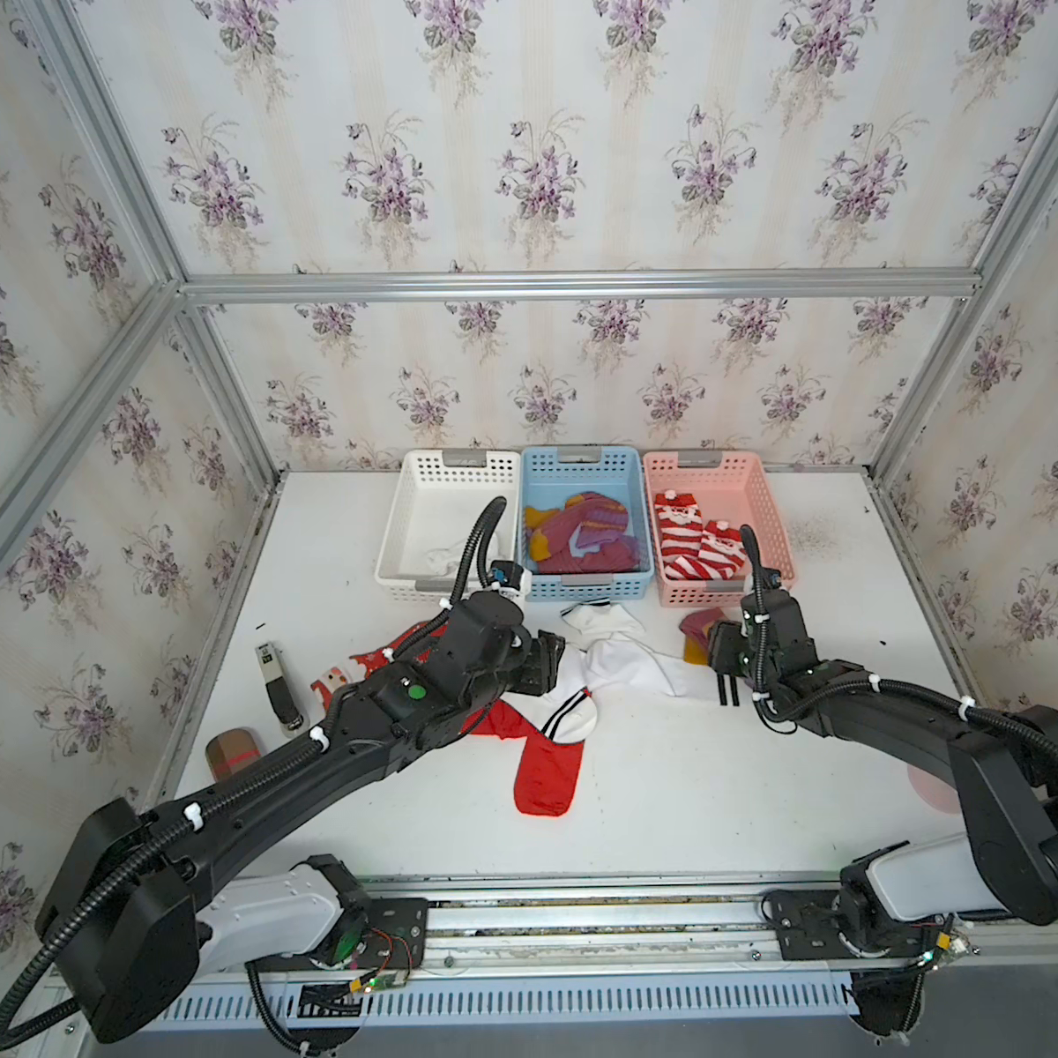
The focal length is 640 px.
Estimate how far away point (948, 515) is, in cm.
108.5
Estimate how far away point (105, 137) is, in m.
0.781
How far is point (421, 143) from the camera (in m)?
0.842
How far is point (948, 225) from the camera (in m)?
0.930
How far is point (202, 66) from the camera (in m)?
0.764
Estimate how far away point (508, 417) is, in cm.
116.9
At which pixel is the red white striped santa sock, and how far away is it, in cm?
(681, 513), 113.0 cm
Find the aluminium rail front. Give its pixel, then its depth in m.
(488, 932), 0.749 m
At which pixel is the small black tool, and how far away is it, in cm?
(269, 662), 92.2 cm
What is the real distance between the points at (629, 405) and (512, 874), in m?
0.771
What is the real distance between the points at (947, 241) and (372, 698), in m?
1.012
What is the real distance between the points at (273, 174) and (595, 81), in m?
0.438
